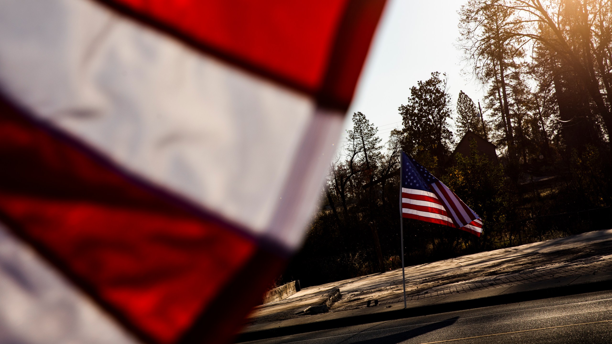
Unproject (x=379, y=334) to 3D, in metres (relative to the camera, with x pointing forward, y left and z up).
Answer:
(8.58, -1.37, -3.03)

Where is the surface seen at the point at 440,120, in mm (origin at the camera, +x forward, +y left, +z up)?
(42375, -12433, 4777)

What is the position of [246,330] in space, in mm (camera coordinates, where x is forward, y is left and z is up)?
(11469, 1496, -3962)

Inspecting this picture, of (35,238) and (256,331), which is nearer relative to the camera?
(35,238)

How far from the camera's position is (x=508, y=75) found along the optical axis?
1491 inches

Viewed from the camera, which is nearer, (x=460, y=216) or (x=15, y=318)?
(x=15, y=318)

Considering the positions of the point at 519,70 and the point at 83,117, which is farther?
the point at 519,70

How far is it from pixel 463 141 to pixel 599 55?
28.9 m

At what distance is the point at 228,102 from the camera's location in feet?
2.02

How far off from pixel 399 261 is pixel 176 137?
2657 cm

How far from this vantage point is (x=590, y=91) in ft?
70.8

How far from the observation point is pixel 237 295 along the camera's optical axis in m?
0.62

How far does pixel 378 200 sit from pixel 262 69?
35.7 meters

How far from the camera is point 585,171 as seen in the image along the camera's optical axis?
24.3 metres

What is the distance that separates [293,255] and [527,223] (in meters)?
27.6

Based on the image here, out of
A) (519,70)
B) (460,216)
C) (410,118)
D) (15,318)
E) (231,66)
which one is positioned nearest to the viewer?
(15,318)

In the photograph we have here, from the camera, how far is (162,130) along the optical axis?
59 centimetres

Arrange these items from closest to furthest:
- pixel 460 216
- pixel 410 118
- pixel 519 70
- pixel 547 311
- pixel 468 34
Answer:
1. pixel 547 311
2. pixel 460 216
3. pixel 468 34
4. pixel 519 70
5. pixel 410 118

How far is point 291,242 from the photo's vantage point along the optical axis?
63 cm

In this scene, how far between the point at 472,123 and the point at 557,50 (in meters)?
36.9

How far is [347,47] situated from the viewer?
0.67 meters

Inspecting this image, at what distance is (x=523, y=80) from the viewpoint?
126 feet

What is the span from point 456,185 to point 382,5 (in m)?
27.0
